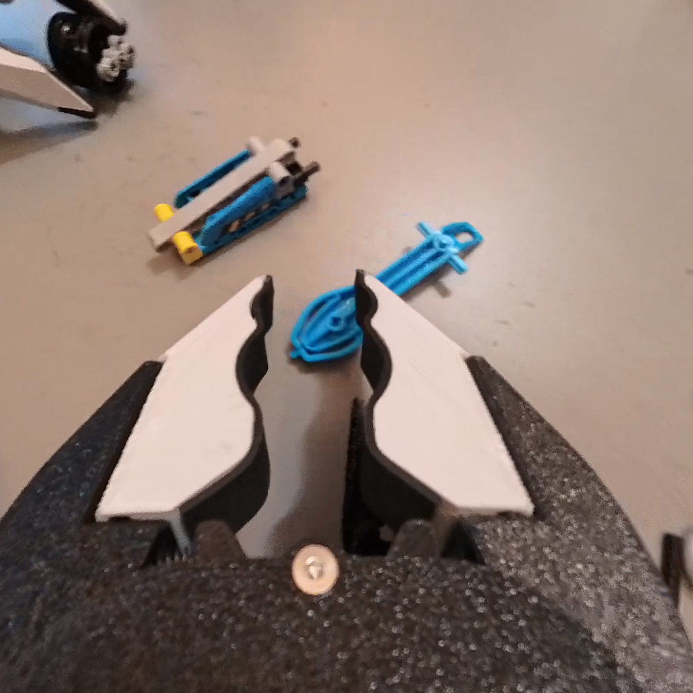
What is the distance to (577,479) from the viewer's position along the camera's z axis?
0.072 meters

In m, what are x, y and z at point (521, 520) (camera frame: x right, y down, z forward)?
(0.027, 0.027, 0.066)

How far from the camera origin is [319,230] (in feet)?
0.573

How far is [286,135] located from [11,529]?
0.186 metres

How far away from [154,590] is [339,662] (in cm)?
2.4

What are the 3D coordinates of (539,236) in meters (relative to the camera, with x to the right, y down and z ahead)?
(0.086, -0.051, 0.180)

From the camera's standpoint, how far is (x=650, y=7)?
218mm

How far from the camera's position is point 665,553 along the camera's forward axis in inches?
5.93

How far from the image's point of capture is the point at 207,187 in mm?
160

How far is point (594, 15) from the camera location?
0.215 metres

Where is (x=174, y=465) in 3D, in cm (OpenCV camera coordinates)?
(-3.1, 2.1, 6.9)

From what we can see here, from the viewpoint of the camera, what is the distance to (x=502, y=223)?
181 millimetres

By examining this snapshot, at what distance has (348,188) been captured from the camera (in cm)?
18.1

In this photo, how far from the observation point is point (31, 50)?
0.191m
